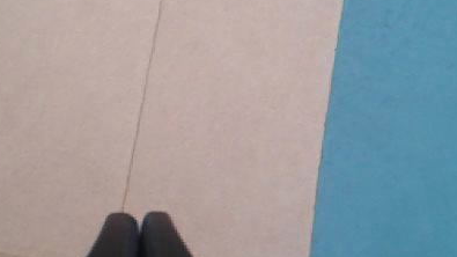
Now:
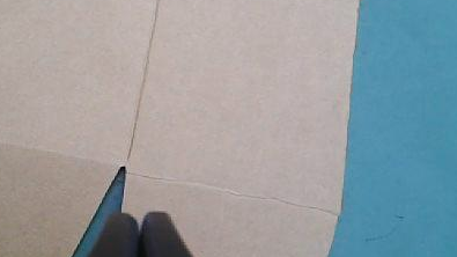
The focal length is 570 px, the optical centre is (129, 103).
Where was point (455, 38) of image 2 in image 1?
[416, 149]
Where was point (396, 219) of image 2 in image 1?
out of view
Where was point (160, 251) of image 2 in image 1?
on the gripper
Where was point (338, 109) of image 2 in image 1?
[303, 218]
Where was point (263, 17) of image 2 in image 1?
[237, 130]
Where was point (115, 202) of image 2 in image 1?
out of view
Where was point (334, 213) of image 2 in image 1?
out of view
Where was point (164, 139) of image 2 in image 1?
hidden
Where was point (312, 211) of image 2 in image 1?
out of view
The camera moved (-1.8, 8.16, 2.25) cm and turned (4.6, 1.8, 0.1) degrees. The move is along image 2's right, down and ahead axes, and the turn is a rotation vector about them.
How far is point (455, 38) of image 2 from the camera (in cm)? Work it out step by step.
In image 1: (416, 149)
Lens distortion: small
Without the rotation = (416, 149) rotated by (-4.6, -1.8, -0.1) degrees = (397, 194)
Disparity in y = 194 − 38 = 156 px
Pixels from centre = 194 − 103 = 91 px
Depth = (focal length × move down − pixels from centre × move ahead) / disparity = (570 × 8.16 − 91 × 2.25) / 156 = (4651.2 − 204.75) / 156 = 4446.45 / 156 = 28.5 cm
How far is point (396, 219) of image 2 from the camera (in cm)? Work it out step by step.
In image 1: out of view, so can't triangulate
Depth by eye ≈ 26.6 cm
